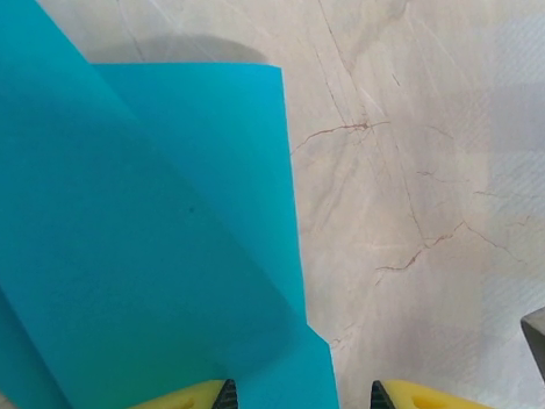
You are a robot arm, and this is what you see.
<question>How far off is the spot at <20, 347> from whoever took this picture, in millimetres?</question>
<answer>I'd say 69 millimetres.</answer>
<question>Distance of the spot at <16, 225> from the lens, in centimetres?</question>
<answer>That's 6.7 centimetres.</answer>
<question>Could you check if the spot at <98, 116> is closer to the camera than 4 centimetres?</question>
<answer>No</answer>
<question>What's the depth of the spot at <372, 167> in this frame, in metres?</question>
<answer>I'd estimate 0.138 metres.</answer>
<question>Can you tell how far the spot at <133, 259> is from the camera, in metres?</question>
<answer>Looks like 0.078 metres.</answer>
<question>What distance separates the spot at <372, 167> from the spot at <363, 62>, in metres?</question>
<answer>Estimated: 0.031 metres.</answer>
